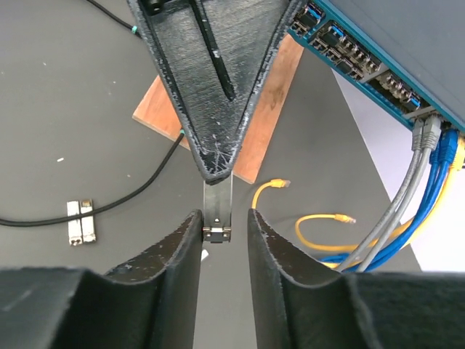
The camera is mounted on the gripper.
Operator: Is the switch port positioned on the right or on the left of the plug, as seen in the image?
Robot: right
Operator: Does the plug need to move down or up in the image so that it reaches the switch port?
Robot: up
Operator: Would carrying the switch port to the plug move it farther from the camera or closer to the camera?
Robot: closer
